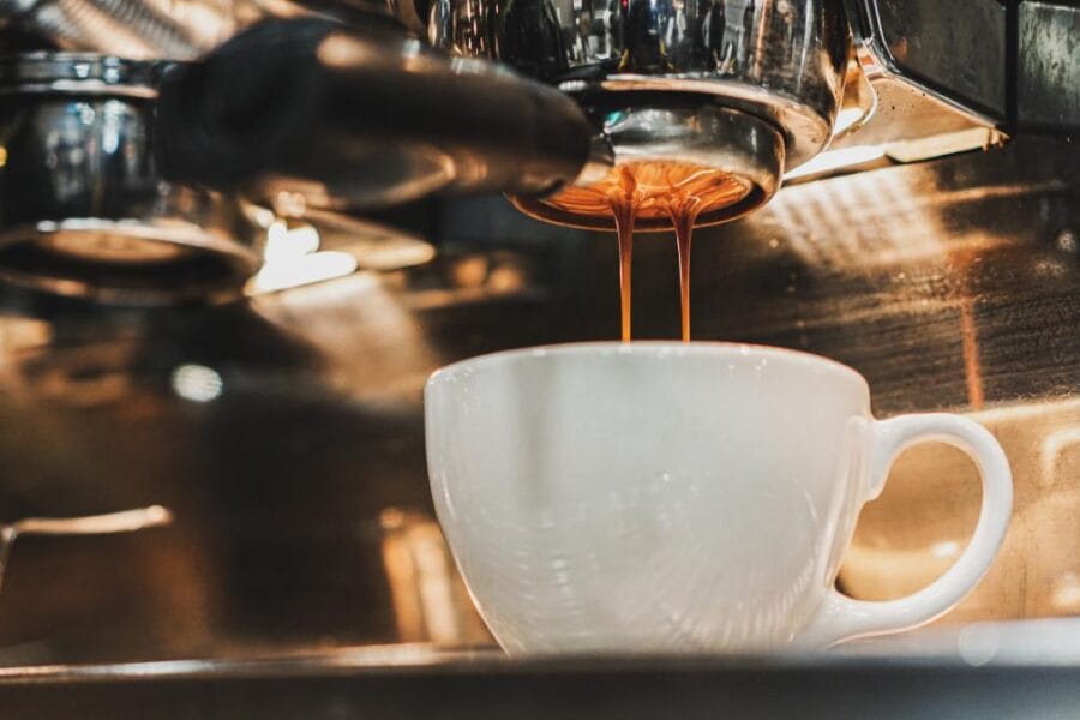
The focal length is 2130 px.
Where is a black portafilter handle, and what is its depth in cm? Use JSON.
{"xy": [359, 121], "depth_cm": 37.6}
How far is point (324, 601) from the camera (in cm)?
66.3
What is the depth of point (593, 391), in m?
0.46
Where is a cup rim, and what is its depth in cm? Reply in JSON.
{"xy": [655, 347], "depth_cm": 45.8}
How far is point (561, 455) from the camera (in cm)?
45.9
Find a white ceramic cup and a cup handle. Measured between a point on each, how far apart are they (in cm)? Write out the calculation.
White ceramic cup: at (679, 496), depth ≈ 45.4 cm
Cup handle: at (961, 571), depth ≈ 48.2 cm
Offset in the image plane ≈ 6.8 cm
Depth offset = 48.2 - 45.4 = 2.8 cm
Straight-line distance = √(offset in the image plane² + depth offset²) = √(6.8² + 2.8²) = 7.4 cm
